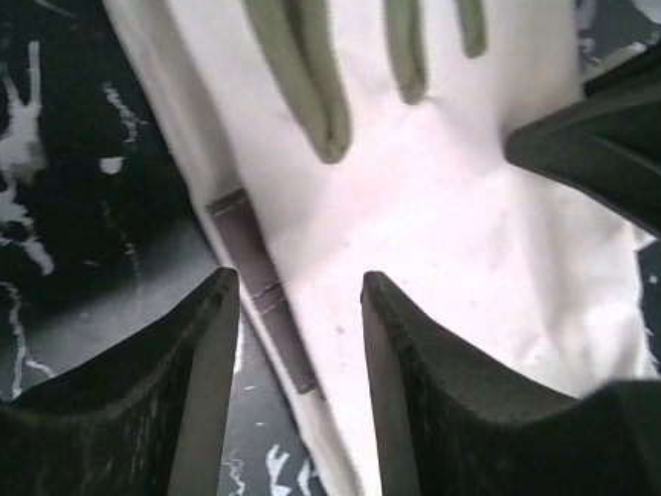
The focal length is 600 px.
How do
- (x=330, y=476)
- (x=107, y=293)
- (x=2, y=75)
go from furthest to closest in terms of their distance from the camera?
(x=330, y=476) → (x=107, y=293) → (x=2, y=75)

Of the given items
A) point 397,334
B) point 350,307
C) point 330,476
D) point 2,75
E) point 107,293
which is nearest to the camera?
point 397,334

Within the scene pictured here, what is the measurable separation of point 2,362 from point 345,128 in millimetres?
120

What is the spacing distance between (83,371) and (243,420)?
128 mm

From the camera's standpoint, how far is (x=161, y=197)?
0.18 metres

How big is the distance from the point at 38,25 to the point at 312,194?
91mm

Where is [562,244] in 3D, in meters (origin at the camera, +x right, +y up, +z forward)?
(0.088, 0.001, 0.232)

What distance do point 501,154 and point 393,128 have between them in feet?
0.16

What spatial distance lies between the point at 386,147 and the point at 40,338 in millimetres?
121

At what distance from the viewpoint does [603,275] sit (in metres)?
0.24

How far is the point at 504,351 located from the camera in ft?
0.78

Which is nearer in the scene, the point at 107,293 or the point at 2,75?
the point at 2,75

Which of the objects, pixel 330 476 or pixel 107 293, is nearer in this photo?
pixel 107 293

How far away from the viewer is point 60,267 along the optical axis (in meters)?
0.17

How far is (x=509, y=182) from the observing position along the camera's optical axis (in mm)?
223

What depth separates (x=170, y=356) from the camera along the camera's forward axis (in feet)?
0.29

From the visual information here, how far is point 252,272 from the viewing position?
191 mm

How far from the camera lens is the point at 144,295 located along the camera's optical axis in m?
0.18

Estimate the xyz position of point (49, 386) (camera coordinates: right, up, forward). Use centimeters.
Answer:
(-3.6, -1.8, 7.7)

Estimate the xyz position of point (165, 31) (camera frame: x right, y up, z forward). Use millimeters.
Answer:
(-46, 61, 162)

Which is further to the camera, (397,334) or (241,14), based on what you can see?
(241,14)

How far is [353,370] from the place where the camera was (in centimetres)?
20.2
